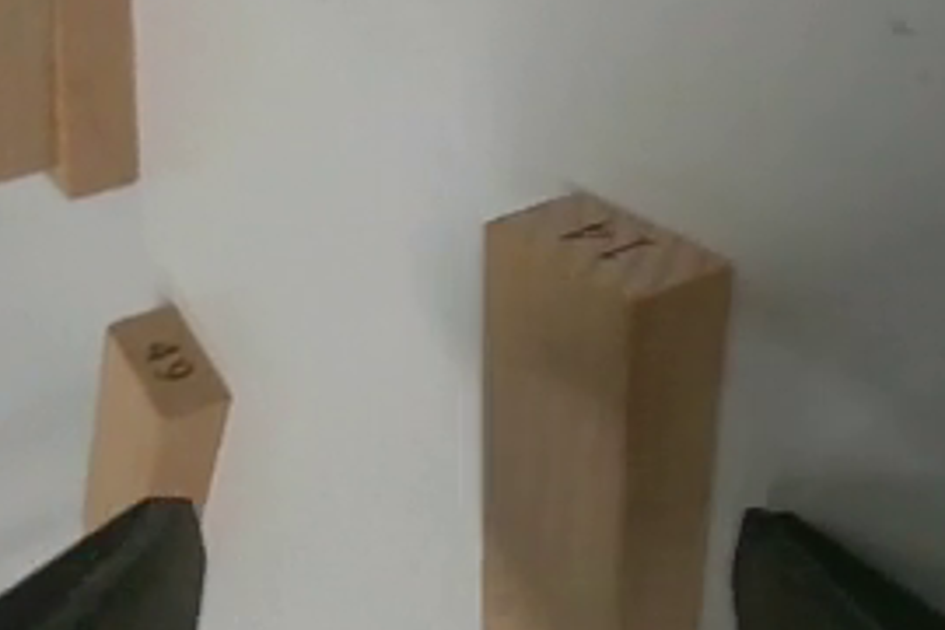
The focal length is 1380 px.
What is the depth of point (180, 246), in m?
0.26
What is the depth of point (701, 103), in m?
0.14
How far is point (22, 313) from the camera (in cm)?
34.4
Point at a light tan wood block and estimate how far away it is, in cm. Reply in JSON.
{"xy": [603, 309], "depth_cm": 14.2}
